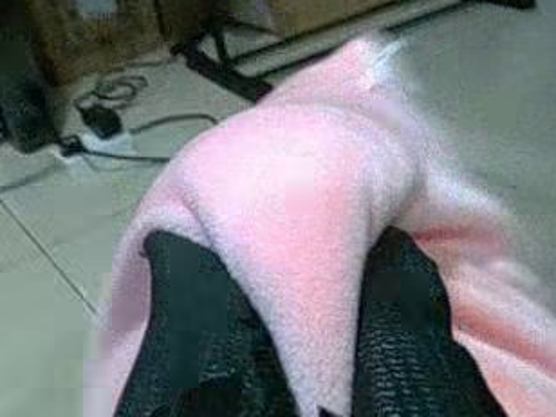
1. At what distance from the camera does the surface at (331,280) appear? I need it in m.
0.066 m or so.
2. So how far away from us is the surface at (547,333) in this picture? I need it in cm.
Its depth is about 11.8 cm.
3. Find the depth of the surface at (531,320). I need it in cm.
About 11.8 cm from the camera.
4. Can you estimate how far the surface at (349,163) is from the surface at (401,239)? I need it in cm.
Looks like 1.1 cm.
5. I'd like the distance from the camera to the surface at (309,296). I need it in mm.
The surface at (309,296) sits about 65 mm away.
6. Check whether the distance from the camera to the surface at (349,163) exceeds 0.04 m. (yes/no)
Yes.
